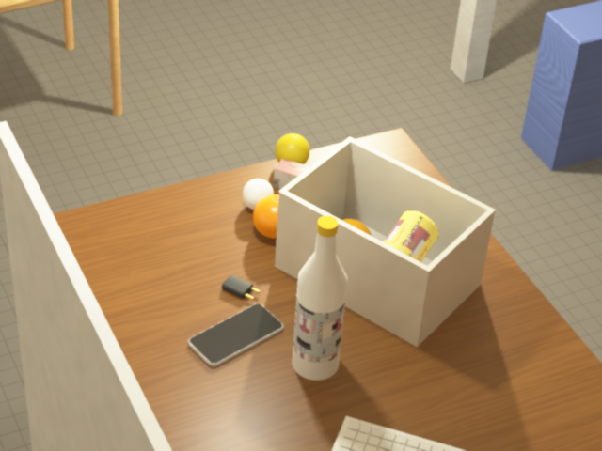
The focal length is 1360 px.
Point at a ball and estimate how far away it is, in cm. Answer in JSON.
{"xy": [256, 192], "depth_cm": 244.5}
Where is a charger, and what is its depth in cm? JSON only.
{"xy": [238, 287], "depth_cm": 230.6}
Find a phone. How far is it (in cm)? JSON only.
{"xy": [235, 334], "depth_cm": 222.7}
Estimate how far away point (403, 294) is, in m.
2.196
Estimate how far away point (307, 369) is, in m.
2.161
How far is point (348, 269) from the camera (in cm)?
224.9
